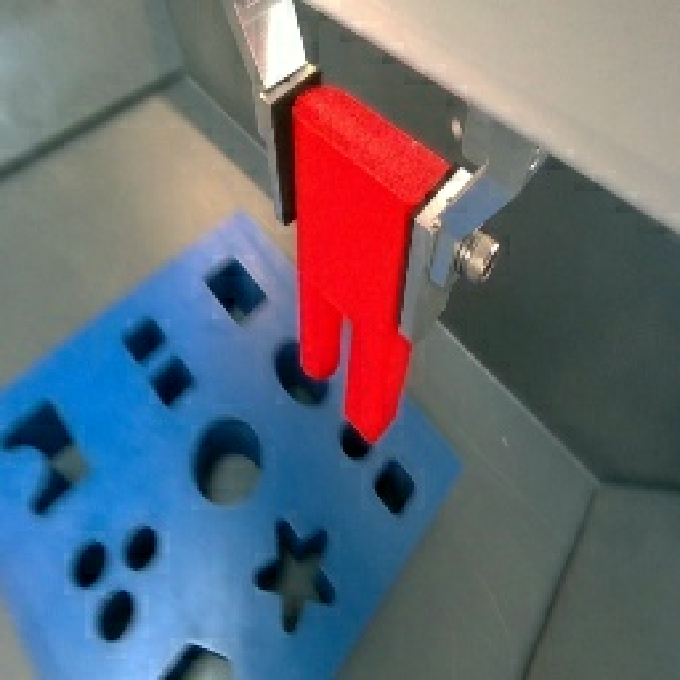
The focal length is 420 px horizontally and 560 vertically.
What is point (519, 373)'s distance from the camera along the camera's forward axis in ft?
1.15

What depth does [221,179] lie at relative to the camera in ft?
1.40

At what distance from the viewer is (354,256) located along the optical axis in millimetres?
133

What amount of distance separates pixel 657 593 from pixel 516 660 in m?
0.09

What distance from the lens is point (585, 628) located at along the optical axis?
0.868 ft

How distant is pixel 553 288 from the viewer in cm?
30.7

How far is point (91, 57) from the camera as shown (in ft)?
1.42

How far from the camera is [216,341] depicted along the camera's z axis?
11.42 inches

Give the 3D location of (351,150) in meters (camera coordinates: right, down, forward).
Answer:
(0.006, -0.041, 0.120)

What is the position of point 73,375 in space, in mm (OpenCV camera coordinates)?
(-168, 18, 267)

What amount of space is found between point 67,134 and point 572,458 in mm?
533

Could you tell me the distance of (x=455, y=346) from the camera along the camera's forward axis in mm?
374

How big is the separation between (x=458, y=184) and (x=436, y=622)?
0.803 ft

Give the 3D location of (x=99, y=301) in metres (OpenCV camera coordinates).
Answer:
(-0.197, -0.024, 0.349)

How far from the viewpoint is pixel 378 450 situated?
0.889ft

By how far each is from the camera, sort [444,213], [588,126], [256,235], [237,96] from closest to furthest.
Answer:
[588,126] → [444,213] → [256,235] → [237,96]

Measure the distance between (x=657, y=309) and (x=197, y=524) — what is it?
0.31 m

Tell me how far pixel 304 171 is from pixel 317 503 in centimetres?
16.5

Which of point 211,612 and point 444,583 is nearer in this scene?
point 211,612

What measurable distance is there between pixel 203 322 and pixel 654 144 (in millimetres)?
273

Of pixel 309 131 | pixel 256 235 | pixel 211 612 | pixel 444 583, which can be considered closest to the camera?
pixel 309 131

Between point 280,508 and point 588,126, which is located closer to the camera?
point 588,126

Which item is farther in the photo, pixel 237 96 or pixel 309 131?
pixel 237 96
